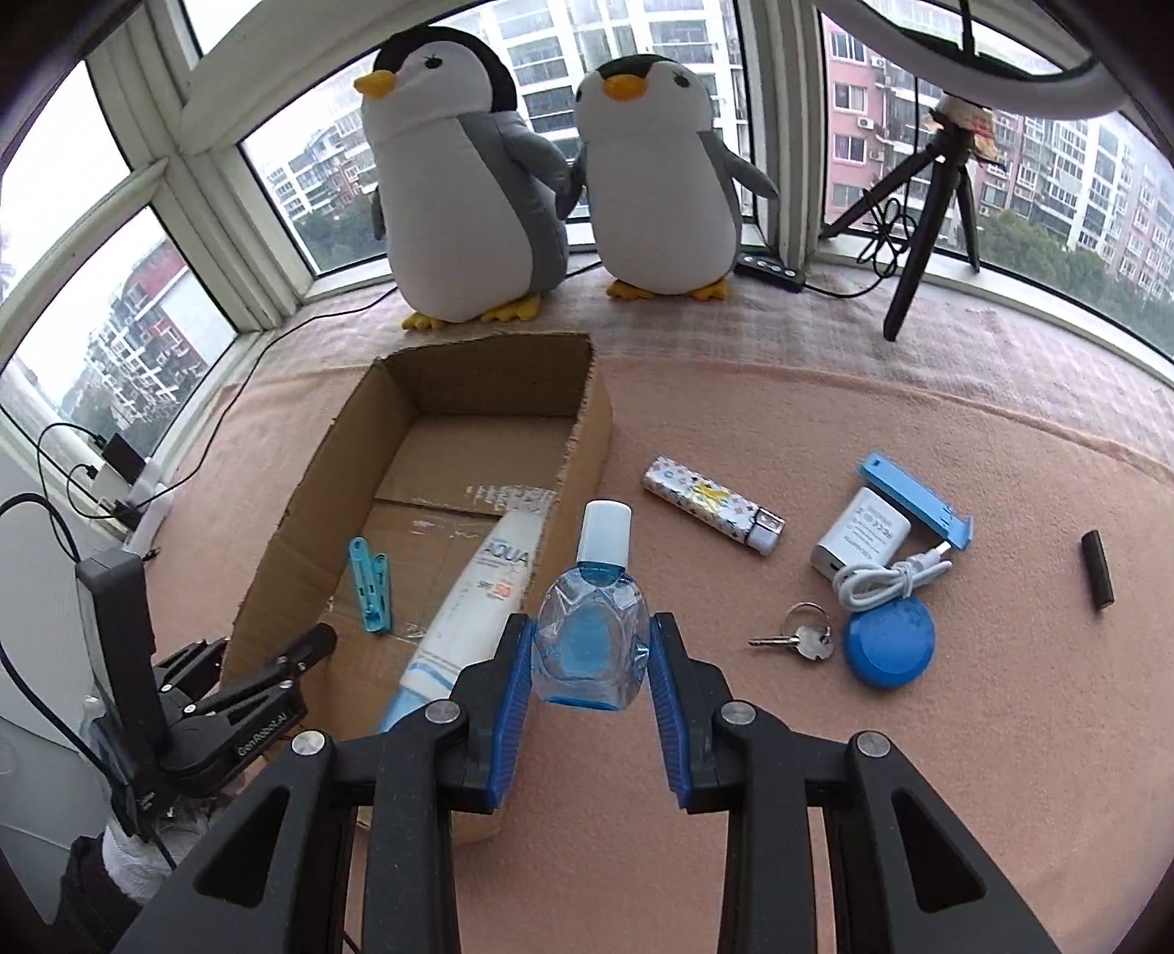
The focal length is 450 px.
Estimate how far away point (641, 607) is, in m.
0.11
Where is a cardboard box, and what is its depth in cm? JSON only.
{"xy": [446, 428], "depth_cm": 31.3}
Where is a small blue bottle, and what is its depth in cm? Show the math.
Position in the image: (588, 657)
Opposite edges: (581, 706), (615, 501)
Size in the image = √((615 - 581)² + (706 - 501)²) = 208 px
Real size ≈ 5.3 cm
Distance = focal length · real size / size in the image = 450 · 5.3 / 208 = 11.5 cm
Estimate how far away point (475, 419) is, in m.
0.31
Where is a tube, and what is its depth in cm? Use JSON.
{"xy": [467, 627], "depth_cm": 19.8}
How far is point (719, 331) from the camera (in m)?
0.32
